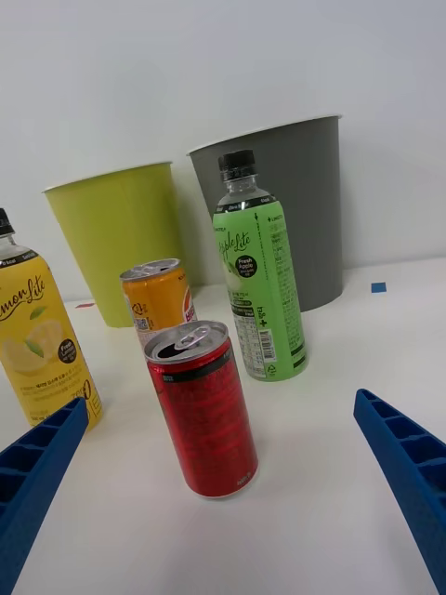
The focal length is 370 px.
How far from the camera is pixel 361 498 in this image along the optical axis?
0.21m

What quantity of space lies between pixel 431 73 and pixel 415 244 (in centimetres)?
23.6

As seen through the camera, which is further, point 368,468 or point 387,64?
point 387,64

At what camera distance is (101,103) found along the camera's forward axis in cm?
61.7

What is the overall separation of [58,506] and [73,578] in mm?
64

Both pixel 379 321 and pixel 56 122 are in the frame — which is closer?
pixel 379 321

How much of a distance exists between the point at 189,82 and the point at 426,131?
14.23 inches

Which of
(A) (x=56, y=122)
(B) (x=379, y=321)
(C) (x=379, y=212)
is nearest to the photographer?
(B) (x=379, y=321)

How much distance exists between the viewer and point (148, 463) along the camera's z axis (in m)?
0.28

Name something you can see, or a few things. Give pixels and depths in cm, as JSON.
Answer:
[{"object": "green bottle", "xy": [259, 284], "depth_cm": 31.2}, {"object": "upright red can", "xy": [203, 408], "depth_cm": 20.8}, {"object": "yellow bottle", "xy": [38, 338], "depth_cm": 29.5}, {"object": "orange can", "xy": [161, 297], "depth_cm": 28.4}]

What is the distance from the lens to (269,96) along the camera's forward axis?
1.788 ft

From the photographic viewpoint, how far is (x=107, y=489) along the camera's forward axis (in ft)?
0.87

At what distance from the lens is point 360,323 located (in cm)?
41.9

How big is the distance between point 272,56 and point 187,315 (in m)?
0.44

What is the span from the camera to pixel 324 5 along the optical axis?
485mm

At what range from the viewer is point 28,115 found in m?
0.66

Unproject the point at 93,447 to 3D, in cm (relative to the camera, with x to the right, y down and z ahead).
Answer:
(-11.1, 12.9, 31.4)

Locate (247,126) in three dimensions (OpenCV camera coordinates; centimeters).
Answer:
(4.1, -27.0, 57.0)
